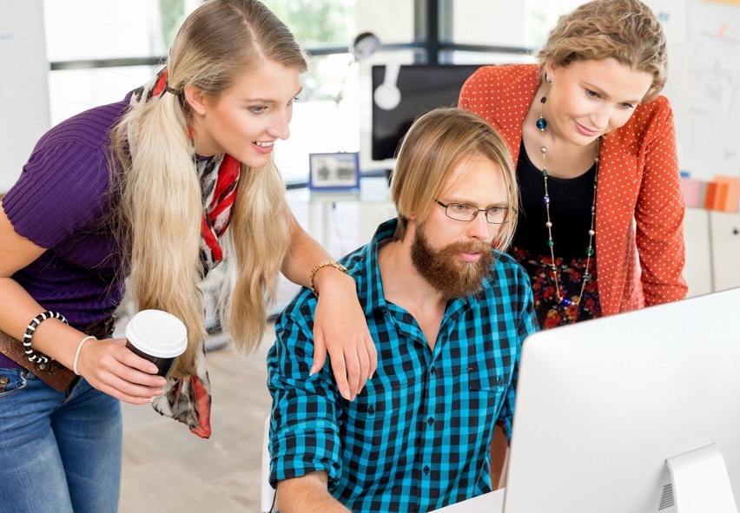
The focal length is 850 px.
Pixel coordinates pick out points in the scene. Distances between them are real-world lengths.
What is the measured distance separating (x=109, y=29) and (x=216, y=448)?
2.16 metres

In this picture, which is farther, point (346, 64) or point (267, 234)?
point (346, 64)

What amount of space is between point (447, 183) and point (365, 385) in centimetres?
37

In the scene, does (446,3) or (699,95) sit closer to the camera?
(699,95)

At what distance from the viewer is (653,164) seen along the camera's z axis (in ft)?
5.80

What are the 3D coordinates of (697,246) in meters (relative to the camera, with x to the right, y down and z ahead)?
(1.33, -0.04, 3.46)

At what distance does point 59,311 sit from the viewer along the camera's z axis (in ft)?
4.61

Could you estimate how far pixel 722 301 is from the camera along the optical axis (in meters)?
0.97

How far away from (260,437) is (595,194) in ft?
6.14

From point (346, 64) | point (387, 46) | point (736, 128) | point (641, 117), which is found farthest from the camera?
point (387, 46)

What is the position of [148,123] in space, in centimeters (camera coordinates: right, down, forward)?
(-34, -21, 132)

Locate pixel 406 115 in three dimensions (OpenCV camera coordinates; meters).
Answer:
(0.16, -0.60, 3.59)

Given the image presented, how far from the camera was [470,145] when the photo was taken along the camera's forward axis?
1.48 meters

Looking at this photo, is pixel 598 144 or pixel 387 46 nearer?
pixel 598 144

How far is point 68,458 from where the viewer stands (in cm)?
152

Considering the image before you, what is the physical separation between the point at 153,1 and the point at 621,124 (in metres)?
3.22

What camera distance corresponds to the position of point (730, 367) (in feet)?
3.26

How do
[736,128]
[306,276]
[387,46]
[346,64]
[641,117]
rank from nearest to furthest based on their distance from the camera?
[306,276], [641,117], [736,128], [346,64], [387,46]

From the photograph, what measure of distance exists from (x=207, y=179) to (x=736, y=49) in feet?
7.91

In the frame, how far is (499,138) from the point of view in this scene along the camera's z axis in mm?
1510

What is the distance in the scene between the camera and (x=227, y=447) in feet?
10.3

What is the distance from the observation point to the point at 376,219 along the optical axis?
426 centimetres

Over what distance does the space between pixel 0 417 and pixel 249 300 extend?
1.48ft
